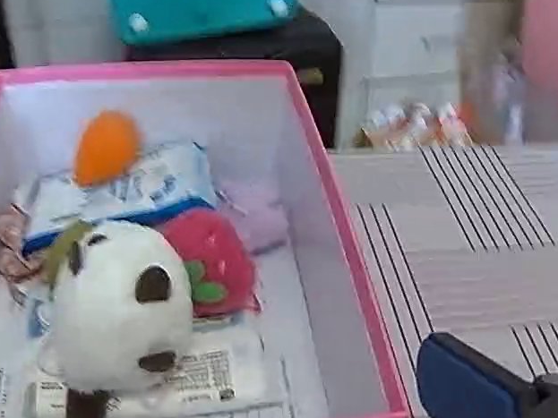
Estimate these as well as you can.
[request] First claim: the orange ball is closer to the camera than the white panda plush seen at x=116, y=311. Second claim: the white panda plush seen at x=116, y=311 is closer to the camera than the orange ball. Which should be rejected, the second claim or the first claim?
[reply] the first claim
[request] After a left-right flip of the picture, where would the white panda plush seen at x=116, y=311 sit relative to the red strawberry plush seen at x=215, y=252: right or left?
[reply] right
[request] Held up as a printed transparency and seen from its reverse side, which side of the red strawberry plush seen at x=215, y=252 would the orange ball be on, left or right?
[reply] right
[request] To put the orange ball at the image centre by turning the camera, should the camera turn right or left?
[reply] left
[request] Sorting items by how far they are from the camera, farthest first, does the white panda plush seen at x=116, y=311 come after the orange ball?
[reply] yes
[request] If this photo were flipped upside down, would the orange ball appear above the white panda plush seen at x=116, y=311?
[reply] no
